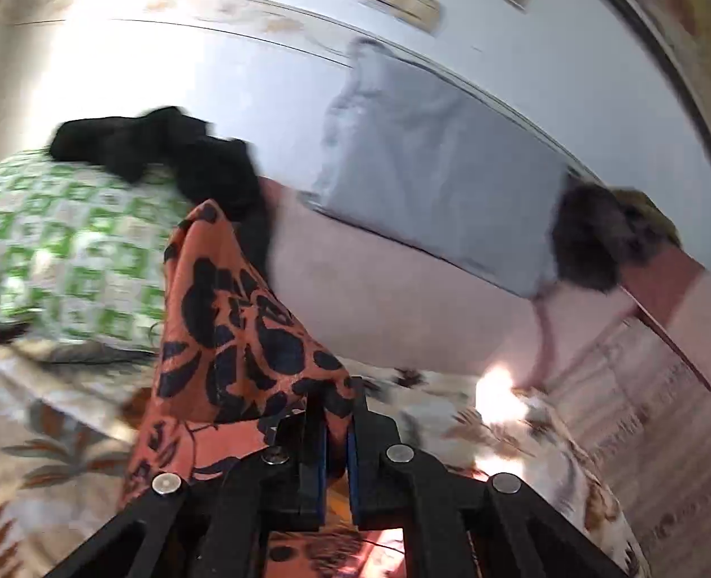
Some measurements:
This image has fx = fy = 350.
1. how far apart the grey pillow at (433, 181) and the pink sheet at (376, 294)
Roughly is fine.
25 cm
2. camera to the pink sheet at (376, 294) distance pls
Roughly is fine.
59 cm
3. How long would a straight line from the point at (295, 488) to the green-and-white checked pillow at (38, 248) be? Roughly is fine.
41 cm
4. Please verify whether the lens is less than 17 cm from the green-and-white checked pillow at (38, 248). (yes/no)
No
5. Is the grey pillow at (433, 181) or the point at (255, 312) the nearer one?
The point at (255, 312)
